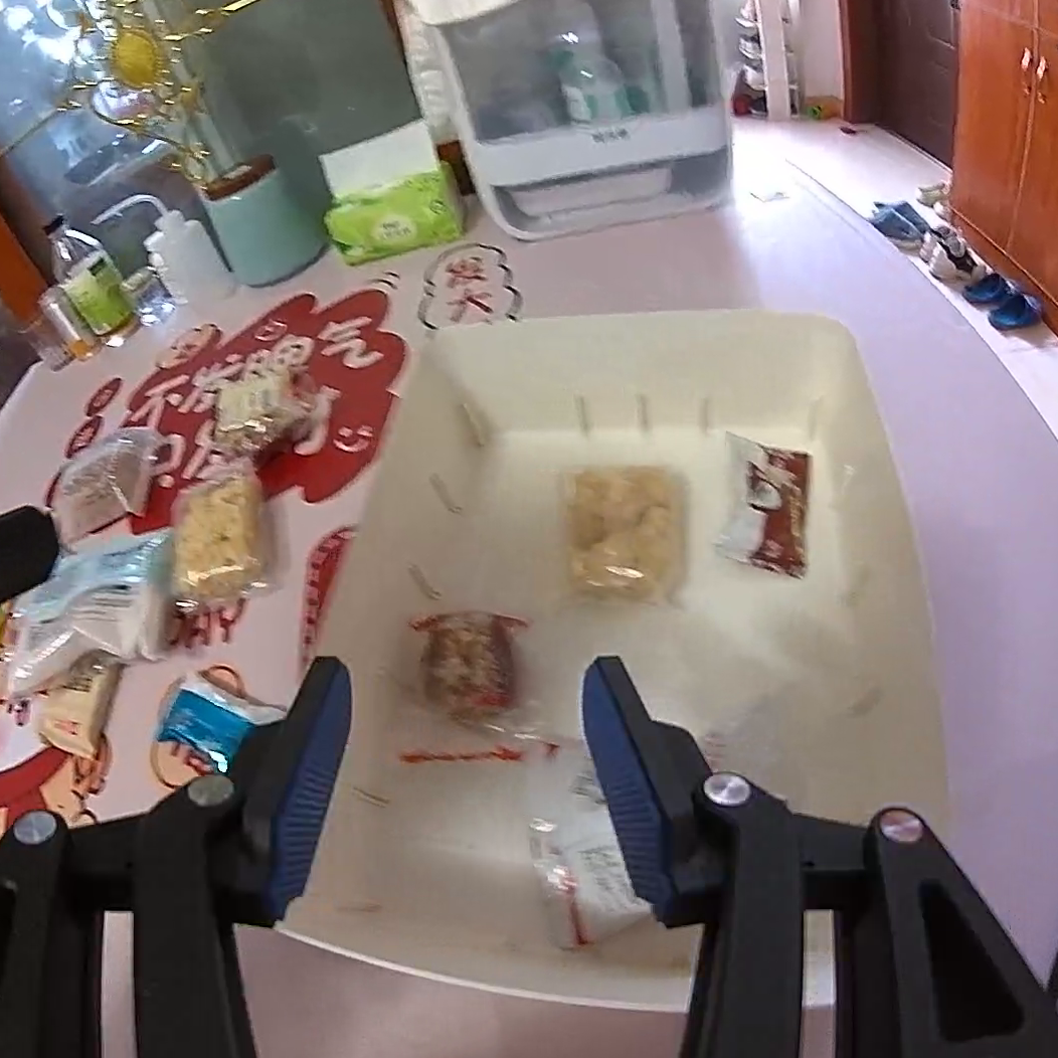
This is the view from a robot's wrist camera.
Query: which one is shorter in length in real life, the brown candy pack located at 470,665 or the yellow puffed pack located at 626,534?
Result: brown candy pack
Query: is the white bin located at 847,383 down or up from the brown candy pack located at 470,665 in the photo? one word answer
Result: up
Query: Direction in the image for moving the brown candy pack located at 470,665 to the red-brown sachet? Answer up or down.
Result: up
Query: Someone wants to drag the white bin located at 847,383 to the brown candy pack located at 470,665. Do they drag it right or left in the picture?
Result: left
